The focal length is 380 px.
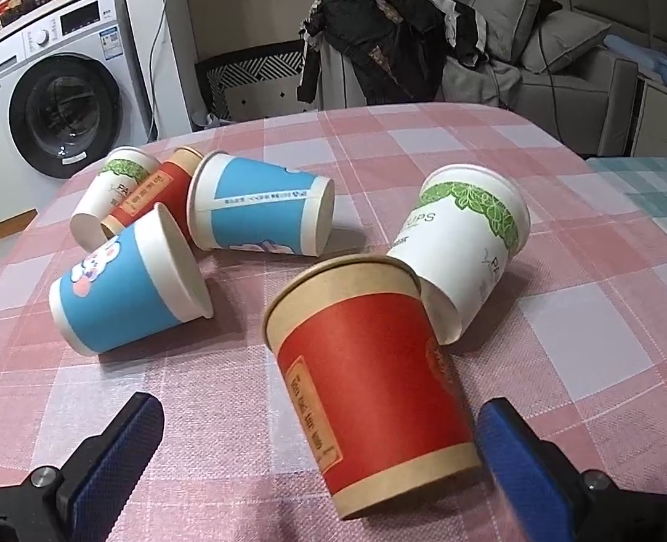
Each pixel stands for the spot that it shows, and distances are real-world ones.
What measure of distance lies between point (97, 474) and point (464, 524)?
0.14m

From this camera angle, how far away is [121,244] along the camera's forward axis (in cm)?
18.0

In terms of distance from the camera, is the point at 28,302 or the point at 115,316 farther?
the point at 28,302

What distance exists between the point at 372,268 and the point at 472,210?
0.248 feet

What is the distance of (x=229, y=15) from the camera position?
4.713 feet

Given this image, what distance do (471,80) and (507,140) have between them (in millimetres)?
837

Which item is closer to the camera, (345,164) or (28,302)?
(28,302)

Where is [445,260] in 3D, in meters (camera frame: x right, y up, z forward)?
(0.051, 0.005, 0.167)

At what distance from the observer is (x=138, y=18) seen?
947 millimetres

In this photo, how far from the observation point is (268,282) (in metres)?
0.25

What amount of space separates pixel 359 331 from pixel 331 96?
129.1 centimetres

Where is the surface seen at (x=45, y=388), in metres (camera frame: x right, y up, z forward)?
(-0.186, -0.074, 0.184)

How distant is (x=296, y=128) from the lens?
0.48 meters

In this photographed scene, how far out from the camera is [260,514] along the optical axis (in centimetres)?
13.3

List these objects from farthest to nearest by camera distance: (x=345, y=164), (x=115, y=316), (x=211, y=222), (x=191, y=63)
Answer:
1. (x=191, y=63)
2. (x=345, y=164)
3. (x=211, y=222)
4. (x=115, y=316)

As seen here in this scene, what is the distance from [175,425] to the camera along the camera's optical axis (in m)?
0.17

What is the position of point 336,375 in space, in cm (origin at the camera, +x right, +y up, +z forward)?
(0.1, -3.4, 12.1)

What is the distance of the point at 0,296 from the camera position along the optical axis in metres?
0.26

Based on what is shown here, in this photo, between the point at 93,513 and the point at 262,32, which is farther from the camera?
the point at 262,32

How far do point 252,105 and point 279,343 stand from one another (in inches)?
72.78

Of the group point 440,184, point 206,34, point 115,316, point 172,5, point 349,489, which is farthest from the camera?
point 206,34

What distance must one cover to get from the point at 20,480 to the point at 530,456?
0.24m

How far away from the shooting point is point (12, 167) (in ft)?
3.74
